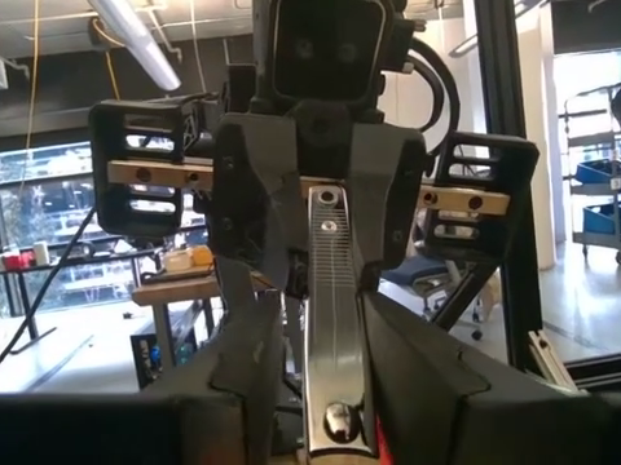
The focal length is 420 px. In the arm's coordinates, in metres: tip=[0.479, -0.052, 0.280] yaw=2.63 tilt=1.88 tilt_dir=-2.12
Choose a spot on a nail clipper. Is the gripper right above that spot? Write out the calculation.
Nail clipper: at (322, 297)
Spot straight below the gripper: (328, 309)
Gap right in the picture: about -0.002 m
Gap up in the picture: about -0.005 m (measured in the arm's xy plane; from this camera angle, the point appears above the landing spot)
Picture right, in the arm's axes = (cos(yaw), sin(yaw)) = (cos(2.63), sin(2.63)) = (-0.872, 0.490)
Picture up, in the arm's axes = (-sin(yaw), cos(yaw)) = (-0.490, -0.872)
Move = gap right * picture right + gap up * picture up = -0.002 * (-0.872, 0.490) + (-0.005) * (-0.490, -0.872) = (0.004, 0.003) m
Goal = tip + move = (0.479, -0.052) + (0.004, 0.003) = (0.483, -0.049) m
Distance to move = sqrt(0.004^2 + 0.003^2) = 0.005 m
Lined up (within 0.02 m)? 0.005 < 0.02, so yes
